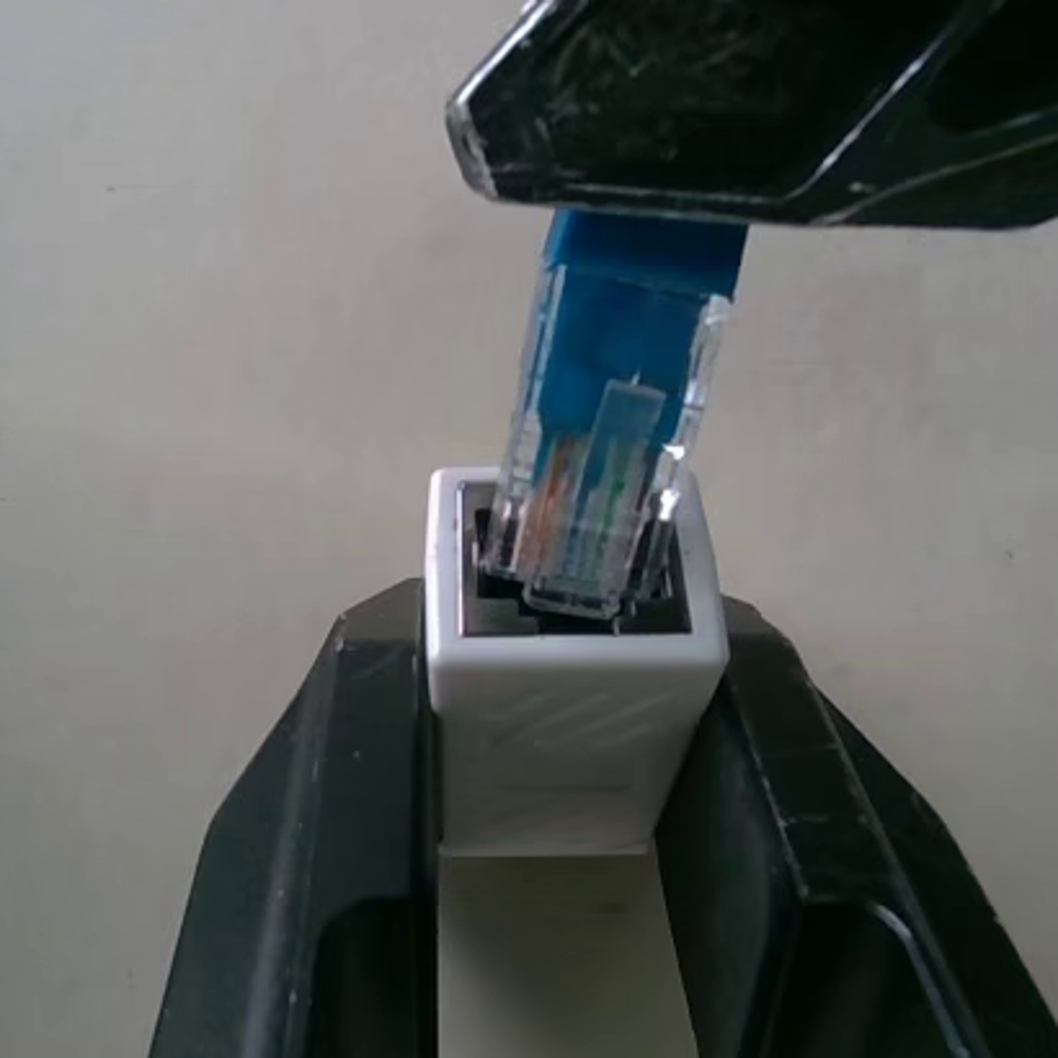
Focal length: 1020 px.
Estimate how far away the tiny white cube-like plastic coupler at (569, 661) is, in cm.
7.2
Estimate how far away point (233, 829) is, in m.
0.066
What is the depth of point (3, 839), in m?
0.099
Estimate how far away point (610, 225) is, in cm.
6.6
